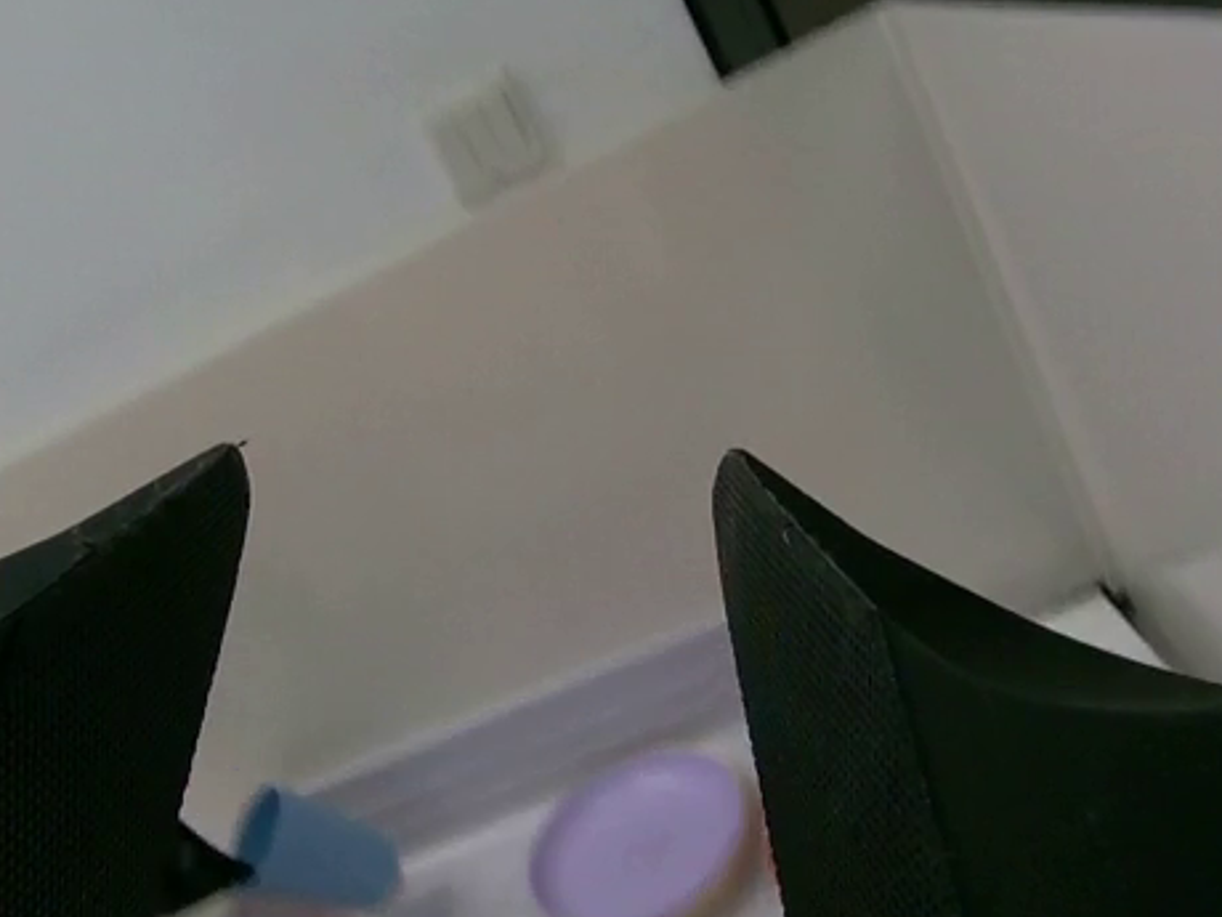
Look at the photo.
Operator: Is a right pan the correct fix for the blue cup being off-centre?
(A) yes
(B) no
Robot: (B) no
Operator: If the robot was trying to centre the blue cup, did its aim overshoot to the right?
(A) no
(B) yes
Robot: (B) yes
